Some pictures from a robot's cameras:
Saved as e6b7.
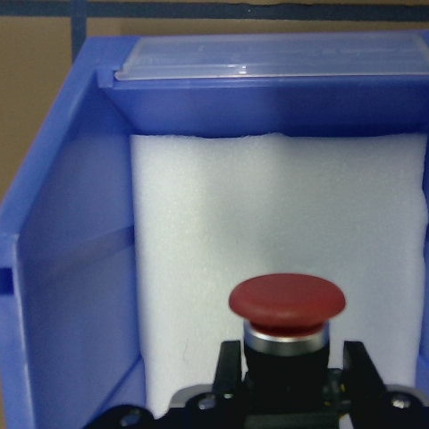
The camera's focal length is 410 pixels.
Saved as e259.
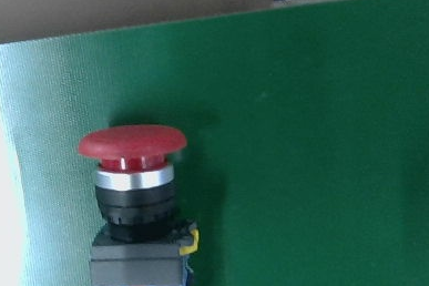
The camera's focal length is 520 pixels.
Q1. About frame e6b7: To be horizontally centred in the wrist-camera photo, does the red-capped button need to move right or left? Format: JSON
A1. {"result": "left"}

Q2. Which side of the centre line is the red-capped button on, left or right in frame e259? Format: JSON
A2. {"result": "left"}

